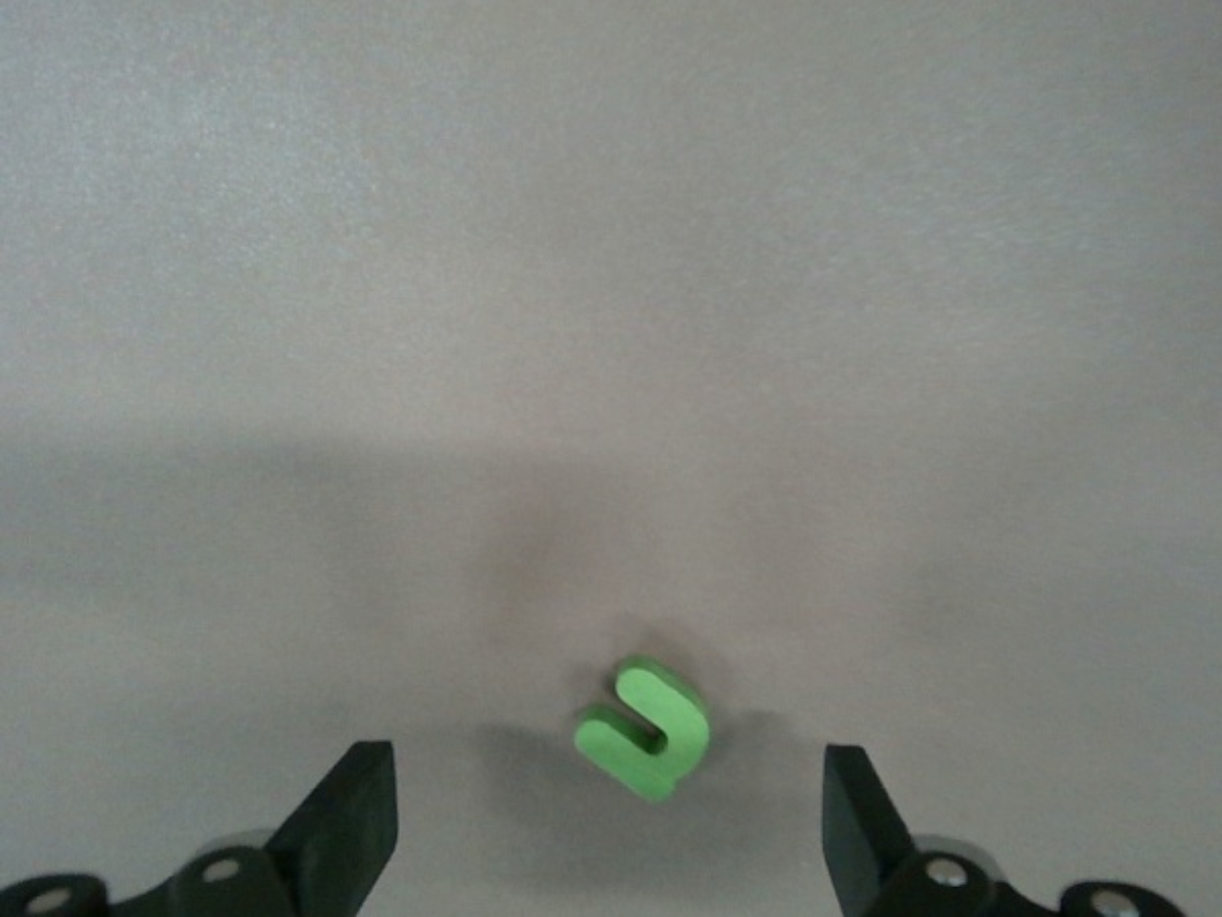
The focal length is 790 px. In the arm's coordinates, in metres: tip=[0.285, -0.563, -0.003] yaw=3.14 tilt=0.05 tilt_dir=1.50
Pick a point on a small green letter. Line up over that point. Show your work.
Small green letter: at (646, 728)
Spot straight below the gripper: (610, 777)
Error right in the image: about 0.008 m
Error up in the image: about 0.011 m
Image right, in the arm's axes = (cos(yaw), sin(yaw)) = (cos(3.14), sin(3.14)) = (-1.000, 0.002)
Image up, in the arm's axes = (-sin(yaw), cos(yaw)) = (-0.002, -1.000)
Move = error right * image right + error up * image up = 0.008 * (-1.000, 0.002) + 0.011 * (-0.002, -1.000) = (-0.008, -0.011) m
Target = tip + move = (0.285, -0.563) + (-0.008, -0.011) = (0.277, -0.574) m
Length of the move = sqrt((-0.008)^2 + (-0.011)^2) = 0.014 m
Lined up before the move (within 0.02 m)? 0.014 < 0.02, so yes
